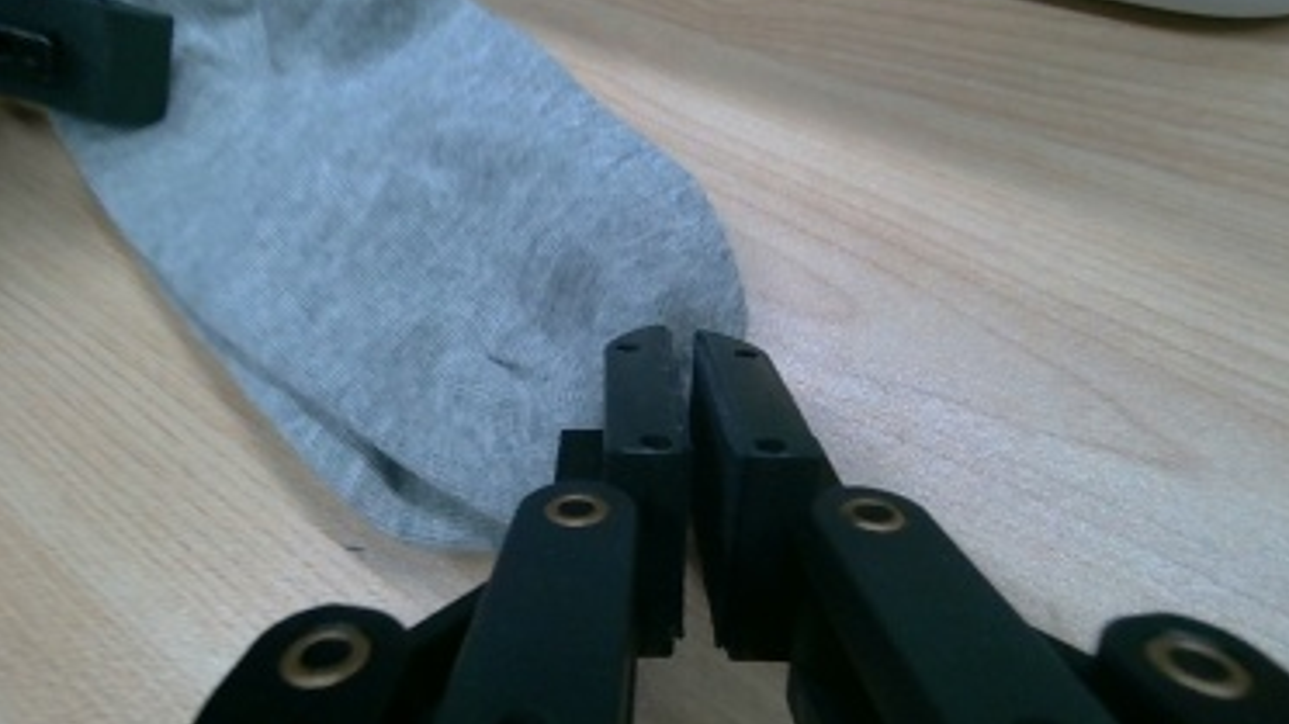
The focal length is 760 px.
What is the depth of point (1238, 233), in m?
0.12
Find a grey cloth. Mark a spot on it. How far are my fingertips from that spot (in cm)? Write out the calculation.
Where the fingertips would meet: at (675, 410), depth ≈ 11.2 cm
Grey cloth: at (403, 223), depth ≈ 11.7 cm
Forward = object depth − fingertip depth = 11.7 − 11.2 = 0.5 cm
Right of the fingertips ≈ -4.2 cm
Down from the fingertips ≈ -2.9 cm
Total distance = √(forward² + right² + down²) = √(0.5² + (-4.2)² + (-2.9)²) = 5.1 cm
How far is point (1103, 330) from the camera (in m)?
0.11
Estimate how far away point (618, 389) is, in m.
0.08
